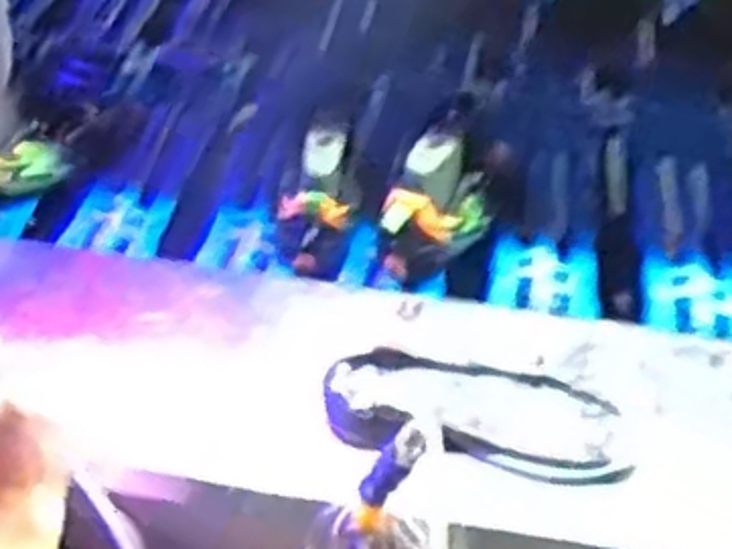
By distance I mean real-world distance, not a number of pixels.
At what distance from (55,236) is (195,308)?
0.875 feet

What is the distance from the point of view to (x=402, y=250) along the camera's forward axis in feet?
3.811

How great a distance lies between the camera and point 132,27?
1.625 meters

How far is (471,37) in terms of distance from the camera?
1.557m

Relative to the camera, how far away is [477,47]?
5.066 ft

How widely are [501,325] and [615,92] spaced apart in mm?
542

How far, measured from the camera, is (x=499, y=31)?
1571 millimetres

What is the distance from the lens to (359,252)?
1236 millimetres

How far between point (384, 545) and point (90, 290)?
37.6cm

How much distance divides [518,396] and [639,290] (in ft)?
0.912

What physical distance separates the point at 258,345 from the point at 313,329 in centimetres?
5.0

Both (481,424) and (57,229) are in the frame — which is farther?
(57,229)

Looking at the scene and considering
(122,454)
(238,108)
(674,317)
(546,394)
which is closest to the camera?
(122,454)

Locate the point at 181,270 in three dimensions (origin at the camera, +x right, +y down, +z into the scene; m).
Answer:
(-0.180, -0.004, 1.183)

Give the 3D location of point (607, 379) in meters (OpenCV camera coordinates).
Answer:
(0.200, 0.087, 1.057)

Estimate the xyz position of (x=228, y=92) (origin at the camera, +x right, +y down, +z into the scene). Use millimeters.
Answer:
(-170, -225, 1492)

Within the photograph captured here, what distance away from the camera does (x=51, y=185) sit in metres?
1.251

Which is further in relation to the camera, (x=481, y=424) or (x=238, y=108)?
(x=238, y=108)

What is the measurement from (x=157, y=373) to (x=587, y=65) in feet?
2.574

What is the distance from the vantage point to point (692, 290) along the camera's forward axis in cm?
119.1

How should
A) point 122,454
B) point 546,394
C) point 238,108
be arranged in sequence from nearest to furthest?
point 122,454
point 546,394
point 238,108

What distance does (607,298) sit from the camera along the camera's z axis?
119.5 centimetres

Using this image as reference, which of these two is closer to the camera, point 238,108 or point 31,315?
point 31,315
